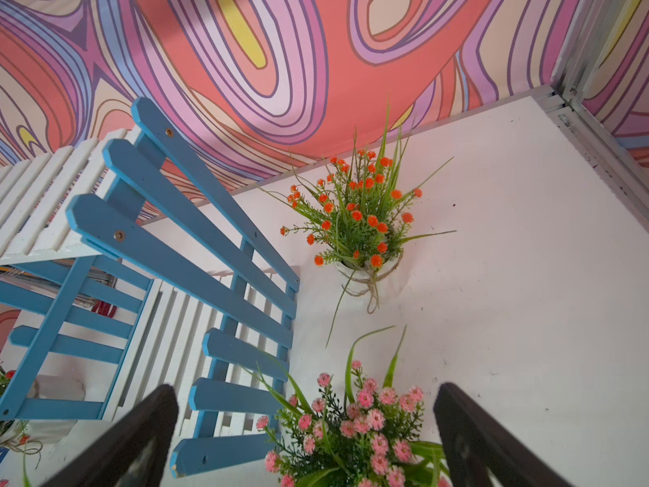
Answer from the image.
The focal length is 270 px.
- Find which of pixel (627, 176) and the two-tier rack at (142, 247) lies farther from the camera.
- Pixel (627, 176) is farther.
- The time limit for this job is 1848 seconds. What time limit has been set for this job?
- The time limit for this job is 1848 seconds.
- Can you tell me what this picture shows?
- A blue and white slatted wooden rack stands on a white surface beside artificial-looking plants with orange and pink flowers, in front of a colourful swirly backdrop, with two dark gripper fingers at the bottom edge.
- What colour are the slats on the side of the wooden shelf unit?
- Blue
